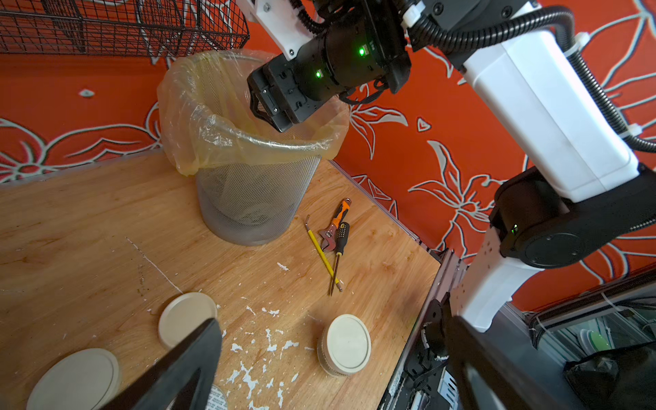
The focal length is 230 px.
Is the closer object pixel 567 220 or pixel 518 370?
pixel 518 370

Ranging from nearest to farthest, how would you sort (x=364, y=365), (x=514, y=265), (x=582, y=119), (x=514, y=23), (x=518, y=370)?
(x=518, y=370), (x=514, y=23), (x=582, y=119), (x=514, y=265), (x=364, y=365)

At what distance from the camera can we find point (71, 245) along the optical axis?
1.282 ft

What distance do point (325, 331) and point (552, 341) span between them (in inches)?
28.10

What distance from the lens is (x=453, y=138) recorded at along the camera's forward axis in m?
0.637

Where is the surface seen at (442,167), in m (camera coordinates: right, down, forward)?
(0.329, -0.087, 0.683)

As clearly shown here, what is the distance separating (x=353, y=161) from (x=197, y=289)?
24.62 inches

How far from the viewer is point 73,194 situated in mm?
441

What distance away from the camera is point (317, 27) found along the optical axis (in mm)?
245

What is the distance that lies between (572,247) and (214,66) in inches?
22.29

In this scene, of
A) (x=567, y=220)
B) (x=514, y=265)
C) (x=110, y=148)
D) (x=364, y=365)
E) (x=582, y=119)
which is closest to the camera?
(x=582, y=119)

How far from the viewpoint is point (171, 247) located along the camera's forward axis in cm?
44.5

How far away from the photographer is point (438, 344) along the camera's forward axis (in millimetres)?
474

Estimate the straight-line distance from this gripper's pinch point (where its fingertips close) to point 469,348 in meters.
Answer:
0.050

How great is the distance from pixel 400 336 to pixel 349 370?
0.199 m

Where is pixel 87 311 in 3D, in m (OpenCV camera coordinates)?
(-0.368, 0.159, 0.346)

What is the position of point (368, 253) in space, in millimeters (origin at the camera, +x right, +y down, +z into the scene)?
(100, 138, 621)

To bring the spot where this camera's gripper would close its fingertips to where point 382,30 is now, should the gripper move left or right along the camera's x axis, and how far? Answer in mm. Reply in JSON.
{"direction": "right", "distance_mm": 44}

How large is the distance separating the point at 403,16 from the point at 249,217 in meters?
0.398

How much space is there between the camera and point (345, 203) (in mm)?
695

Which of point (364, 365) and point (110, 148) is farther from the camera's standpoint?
point (110, 148)

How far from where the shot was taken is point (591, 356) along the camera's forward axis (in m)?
0.592

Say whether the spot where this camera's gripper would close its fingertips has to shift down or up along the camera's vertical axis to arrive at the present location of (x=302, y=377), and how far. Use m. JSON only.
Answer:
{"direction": "down", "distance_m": 0.236}

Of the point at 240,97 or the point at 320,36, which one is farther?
the point at 240,97

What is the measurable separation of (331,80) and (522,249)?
0.955 ft

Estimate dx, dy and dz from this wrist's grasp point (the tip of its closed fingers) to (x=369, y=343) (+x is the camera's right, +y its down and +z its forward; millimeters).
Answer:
(64, 181, 297)

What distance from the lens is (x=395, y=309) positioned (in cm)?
54.3
